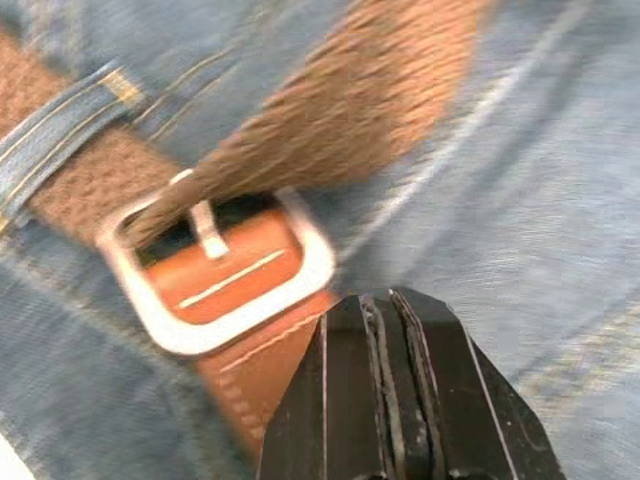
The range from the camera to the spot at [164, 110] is 142 millimetres.
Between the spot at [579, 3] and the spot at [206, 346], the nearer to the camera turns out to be the spot at [206, 346].
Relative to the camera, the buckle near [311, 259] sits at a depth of 108 millimetres.
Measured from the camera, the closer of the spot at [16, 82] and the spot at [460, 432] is the spot at [460, 432].
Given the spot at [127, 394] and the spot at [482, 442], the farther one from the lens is the spot at [127, 394].
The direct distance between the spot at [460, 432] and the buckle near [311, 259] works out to 56 millimetres.
